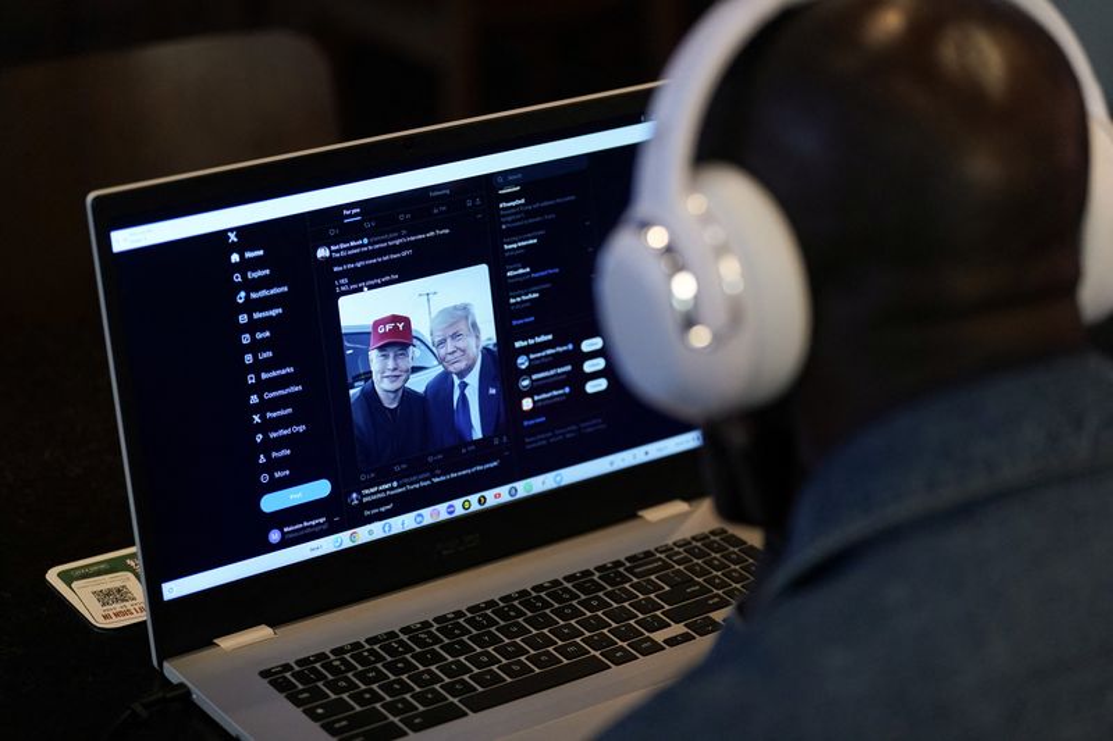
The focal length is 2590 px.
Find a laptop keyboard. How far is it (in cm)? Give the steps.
Position in the image: (522, 641)
Edge pixels: (301, 708), (760, 554)
Size in pixels = √((760 − 301)² + (708 − 554)²) = 484 px
True size ≈ 25.7 cm
Depth = focal length × true size / size in pixels = 2590 × 25.7 / 484 = 137.5 cm
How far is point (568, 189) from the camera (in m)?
1.457
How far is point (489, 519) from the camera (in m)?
1.455
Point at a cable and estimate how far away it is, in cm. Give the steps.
Position in the image: (146, 708)
Edge pixels: (100, 737), (185, 686)
Size in pixels = √((185 − 100)² + (737 − 686)²) = 99 px
True size ≈ 5.1 cm
Depth = focal length × true size / size in pixels = 2590 × 5.1 / 99 = 133.4 cm
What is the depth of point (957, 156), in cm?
101.9
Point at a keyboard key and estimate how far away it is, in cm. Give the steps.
Position in the image: (533, 684)
Edge pixels: (461, 704), (605, 662)
Size in pixels = √((605 − 461)² + (704 − 662)²) = 150 px
True size ≈ 7.8 cm
Depth = focal length × true size / size in pixels = 2590 × 7.8 / 150 = 134.7 cm
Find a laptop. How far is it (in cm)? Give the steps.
Position in the image: (383, 448)
Edge pixels: (260, 164), (555, 731)
Size in pixels = √((555 − 260)² + (731 − 164)²) = 639 px
True size ≈ 34.5 cm
Depth = focal length × true size / size in pixels = 2590 × 34.5 / 639 = 139.8 cm
